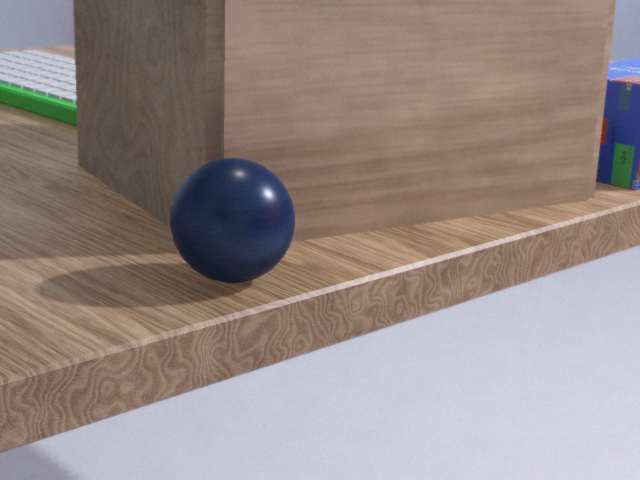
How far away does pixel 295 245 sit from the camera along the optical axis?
0.566 m

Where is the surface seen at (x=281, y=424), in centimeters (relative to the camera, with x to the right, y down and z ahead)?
(-6.7, 32.0, 192.7)

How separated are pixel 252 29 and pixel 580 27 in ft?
0.684

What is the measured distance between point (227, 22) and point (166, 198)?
11.1 centimetres

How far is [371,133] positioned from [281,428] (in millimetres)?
1391

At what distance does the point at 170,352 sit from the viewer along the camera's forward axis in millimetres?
452

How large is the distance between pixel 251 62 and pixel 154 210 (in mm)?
115

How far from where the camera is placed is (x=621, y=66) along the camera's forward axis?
2.467 ft

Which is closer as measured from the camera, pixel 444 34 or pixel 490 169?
pixel 444 34

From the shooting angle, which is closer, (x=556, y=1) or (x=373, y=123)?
(x=373, y=123)

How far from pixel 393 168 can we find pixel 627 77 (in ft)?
0.670

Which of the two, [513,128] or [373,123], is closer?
[373,123]

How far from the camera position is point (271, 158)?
552 mm

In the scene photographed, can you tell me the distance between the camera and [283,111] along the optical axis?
0.548 meters

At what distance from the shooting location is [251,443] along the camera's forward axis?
185.7 centimetres

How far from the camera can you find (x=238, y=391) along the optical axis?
6.718ft

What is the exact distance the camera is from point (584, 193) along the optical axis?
0.669 m

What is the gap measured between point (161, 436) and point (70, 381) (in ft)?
4.868

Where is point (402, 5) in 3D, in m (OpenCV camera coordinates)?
(0.042, -0.120, 0.566)

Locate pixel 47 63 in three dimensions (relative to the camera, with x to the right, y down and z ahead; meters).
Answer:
(-0.245, -0.158, 0.997)

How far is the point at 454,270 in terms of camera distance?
1.857ft
